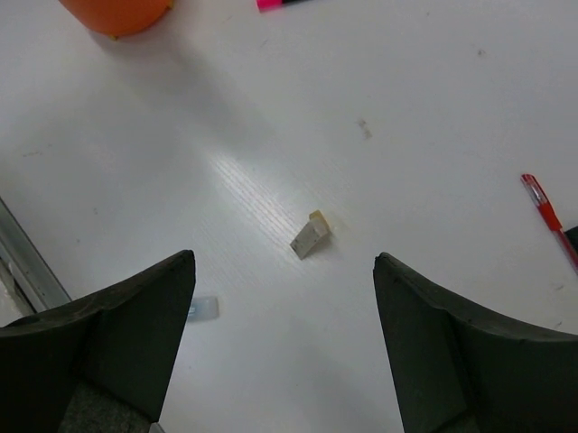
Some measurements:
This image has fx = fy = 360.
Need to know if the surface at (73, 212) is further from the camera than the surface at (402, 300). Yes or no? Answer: Yes
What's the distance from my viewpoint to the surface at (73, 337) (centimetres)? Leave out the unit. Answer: 6.9
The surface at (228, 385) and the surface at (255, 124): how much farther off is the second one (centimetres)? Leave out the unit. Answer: 6.1
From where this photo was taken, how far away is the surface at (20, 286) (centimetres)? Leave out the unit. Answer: 42.0
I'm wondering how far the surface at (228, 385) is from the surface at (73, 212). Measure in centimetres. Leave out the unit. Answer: 27.9
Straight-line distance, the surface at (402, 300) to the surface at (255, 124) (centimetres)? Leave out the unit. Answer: 35.9
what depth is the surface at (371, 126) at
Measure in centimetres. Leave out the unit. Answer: 41.3
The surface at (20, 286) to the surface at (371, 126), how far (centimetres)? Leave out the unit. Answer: 46.0
